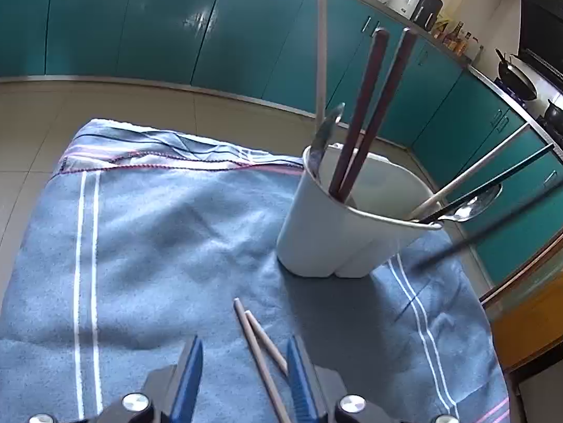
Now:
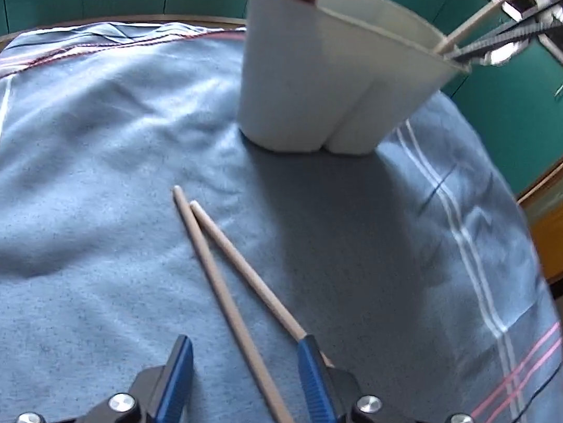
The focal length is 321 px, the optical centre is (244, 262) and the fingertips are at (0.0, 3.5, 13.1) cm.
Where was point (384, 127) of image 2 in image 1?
[377, 261]
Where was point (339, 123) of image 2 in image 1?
[346, 261]
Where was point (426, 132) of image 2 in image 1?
[410, 256]
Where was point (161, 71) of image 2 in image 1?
[223, 200]
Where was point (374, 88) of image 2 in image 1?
[372, 244]
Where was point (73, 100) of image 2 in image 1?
[160, 217]
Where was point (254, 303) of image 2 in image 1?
[283, 380]
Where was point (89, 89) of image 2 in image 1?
[171, 209]
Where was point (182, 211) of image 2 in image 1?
[239, 316]
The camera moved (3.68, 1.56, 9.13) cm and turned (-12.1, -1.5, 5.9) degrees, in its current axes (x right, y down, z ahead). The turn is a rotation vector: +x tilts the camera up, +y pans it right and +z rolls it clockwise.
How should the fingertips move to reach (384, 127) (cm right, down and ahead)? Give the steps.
Same point in image 1: (377, 261)
Lens distortion: too large to triangulate
Depth by eye: about 18.3 cm
Right of the camera: about 9.2 cm
Down from the camera: about -8.9 cm
Offset = (right, down, depth) - fingertips = (9.2, -8.9, 18.3) - (0.0, 3.5, 13.1) = (9.2, -12.4, 5.2) cm
Between the fingers? no
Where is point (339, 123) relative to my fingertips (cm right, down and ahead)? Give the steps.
Same point in image 1: (346, 261)
Lens distortion: too large to triangulate
Depth by eye: about 17.7 cm
Right of the camera: about 5.8 cm
Down from the camera: about -8.4 cm
Offset = (right, down, depth) - fingertips = (5.8, -8.4, 17.7) - (0.0, 3.5, 13.1) = (5.8, -11.9, 4.6) cm
Between the fingers? no
